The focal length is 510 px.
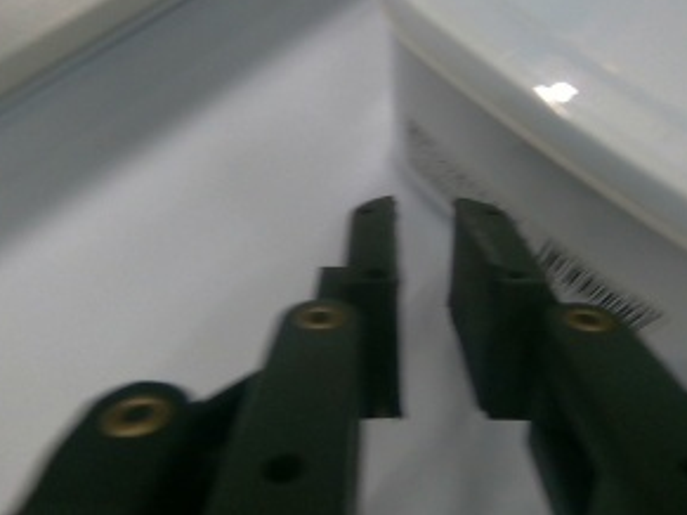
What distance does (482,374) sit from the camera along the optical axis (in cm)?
8.6

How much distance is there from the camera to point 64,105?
169mm

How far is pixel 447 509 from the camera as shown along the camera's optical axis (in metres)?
0.111

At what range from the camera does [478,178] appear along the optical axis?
4.05 inches

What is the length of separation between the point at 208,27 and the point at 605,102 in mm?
145

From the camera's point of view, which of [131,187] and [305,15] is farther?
[305,15]

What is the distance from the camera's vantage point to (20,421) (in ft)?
0.419

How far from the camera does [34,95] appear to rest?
17.1 cm

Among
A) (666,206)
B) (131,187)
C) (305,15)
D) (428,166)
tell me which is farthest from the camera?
(305,15)

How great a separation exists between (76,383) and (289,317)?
0.261ft

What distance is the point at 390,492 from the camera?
0.114 m

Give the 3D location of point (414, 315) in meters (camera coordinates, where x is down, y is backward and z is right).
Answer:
(0.015, -0.131, 0.018)

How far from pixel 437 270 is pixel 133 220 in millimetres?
86

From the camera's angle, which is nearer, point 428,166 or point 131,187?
point 428,166

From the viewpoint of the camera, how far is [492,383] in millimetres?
84

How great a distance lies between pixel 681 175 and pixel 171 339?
0.382 feet

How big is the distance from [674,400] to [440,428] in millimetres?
67

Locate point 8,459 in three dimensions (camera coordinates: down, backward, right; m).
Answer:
(0.046, -0.124, -0.076)

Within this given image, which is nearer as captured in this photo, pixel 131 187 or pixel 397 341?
pixel 397 341

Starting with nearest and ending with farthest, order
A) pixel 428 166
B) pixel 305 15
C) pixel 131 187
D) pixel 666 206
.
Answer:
pixel 666 206
pixel 428 166
pixel 131 187
pixel 305 15

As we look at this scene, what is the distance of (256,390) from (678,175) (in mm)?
67

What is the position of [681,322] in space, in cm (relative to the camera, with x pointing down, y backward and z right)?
(1.1, -8.4, 5.9)

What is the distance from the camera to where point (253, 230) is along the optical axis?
0.145 metres
